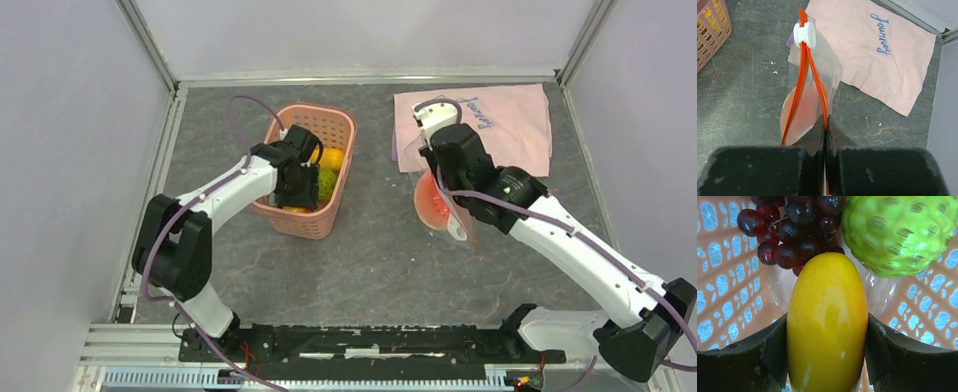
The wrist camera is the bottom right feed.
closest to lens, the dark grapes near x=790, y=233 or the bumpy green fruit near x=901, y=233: the bumpy green fruit
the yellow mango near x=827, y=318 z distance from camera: 9 cm
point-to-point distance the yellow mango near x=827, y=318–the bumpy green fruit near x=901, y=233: 6 cm
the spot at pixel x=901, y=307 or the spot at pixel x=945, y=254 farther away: the spot at pixel x=901, y=307
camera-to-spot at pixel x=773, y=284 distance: 18 cm
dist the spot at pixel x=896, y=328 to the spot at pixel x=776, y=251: 15 cm
